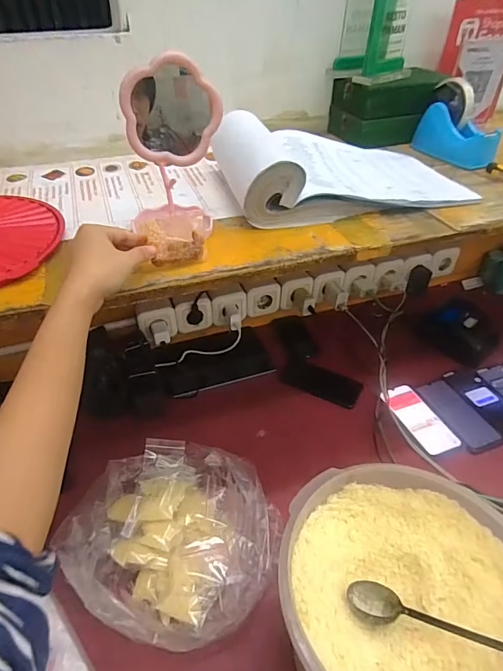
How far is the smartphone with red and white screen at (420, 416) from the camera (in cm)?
81.7
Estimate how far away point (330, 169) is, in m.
0.554
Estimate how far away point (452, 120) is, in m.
0.660
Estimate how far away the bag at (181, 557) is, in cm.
61.6
